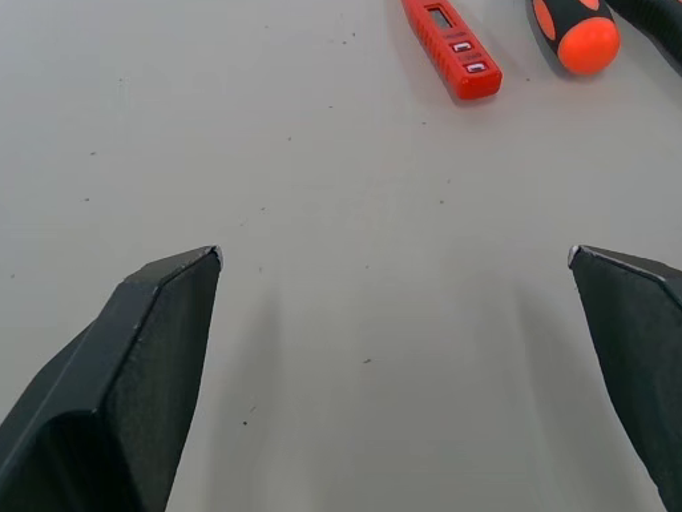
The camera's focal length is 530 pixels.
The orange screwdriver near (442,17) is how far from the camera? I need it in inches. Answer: Roughly 8.2 in from the viewpoint.
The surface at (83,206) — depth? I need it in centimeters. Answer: 18.0 cm.
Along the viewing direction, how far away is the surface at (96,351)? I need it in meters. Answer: 0.065 m or so.
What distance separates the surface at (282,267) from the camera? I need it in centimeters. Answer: The depth is 15.9 cm.
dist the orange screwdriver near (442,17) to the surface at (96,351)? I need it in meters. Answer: I get 0.193 m.
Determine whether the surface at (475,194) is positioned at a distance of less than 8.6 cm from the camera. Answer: no
